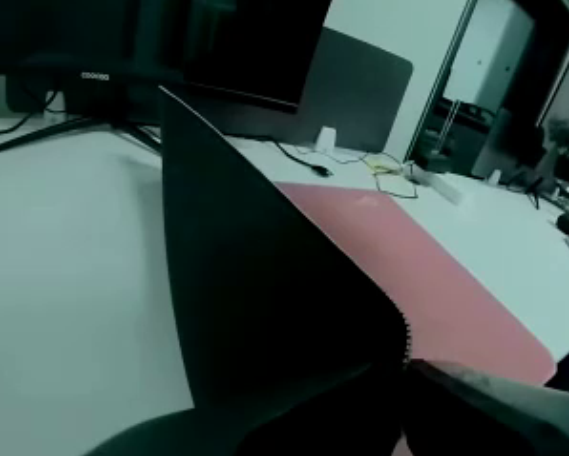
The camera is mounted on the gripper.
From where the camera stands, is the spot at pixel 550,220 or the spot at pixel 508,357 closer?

The spot at pixel 508,357

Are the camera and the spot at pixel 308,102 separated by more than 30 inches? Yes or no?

No

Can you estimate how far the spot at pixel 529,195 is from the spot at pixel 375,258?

39.6 inches

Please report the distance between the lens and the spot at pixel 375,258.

13.0 inches

